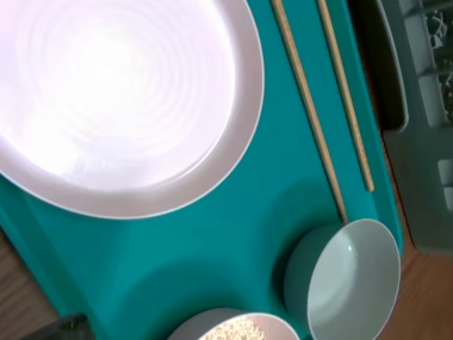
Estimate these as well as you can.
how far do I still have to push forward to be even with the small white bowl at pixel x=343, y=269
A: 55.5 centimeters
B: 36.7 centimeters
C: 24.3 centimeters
C
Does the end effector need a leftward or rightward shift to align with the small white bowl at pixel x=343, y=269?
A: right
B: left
A
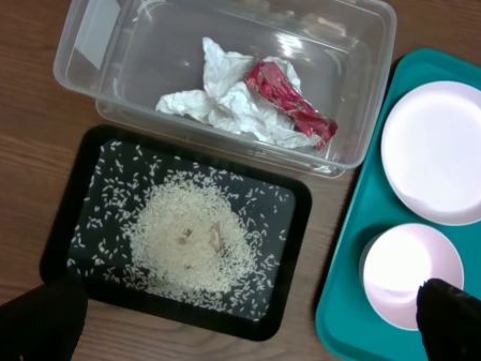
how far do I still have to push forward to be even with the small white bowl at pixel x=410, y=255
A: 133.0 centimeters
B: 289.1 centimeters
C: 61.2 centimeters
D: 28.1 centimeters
D
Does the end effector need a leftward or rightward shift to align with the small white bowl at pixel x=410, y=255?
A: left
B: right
B
